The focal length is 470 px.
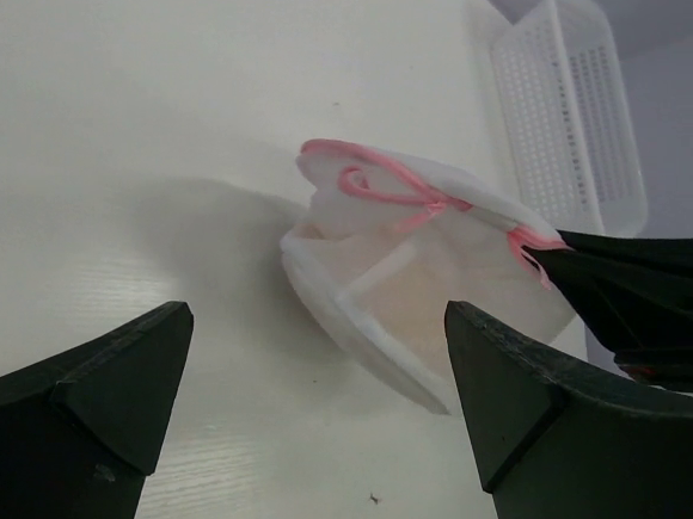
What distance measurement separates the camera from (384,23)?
1.608 ft

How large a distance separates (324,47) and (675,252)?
1.055 feet

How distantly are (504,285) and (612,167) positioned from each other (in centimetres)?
63.9

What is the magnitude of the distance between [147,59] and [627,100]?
2.765ft

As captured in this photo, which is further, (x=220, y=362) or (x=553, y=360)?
(x=220, y=362)

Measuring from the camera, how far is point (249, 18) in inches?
14.15

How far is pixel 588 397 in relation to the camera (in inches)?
2.82

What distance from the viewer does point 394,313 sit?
26.1 centimetres

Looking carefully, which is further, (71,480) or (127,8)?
(127,8)

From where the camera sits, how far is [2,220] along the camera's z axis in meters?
0.23

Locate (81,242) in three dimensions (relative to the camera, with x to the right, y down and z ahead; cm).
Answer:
(-14.7, -0.9, 25.4)

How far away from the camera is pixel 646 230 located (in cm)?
78.5

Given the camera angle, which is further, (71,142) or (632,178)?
(632,178)

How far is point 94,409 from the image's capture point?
90mm

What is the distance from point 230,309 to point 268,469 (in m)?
0.11

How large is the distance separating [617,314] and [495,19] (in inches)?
23.68

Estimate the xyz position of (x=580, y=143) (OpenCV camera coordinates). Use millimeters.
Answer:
(289, -144, 581)

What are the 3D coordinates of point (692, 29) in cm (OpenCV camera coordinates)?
(56.2, -37.5, 76.6)

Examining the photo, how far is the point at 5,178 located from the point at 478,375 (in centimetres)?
24.6

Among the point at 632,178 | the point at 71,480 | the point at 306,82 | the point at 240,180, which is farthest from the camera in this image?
the point at 632,178

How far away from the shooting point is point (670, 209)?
76.5 cm

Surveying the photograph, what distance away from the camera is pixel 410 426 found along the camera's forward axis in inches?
17.04

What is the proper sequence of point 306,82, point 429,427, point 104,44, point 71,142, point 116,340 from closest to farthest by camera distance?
point 116,340
point 71,142
point 104,44
point 306,82
point 429,427
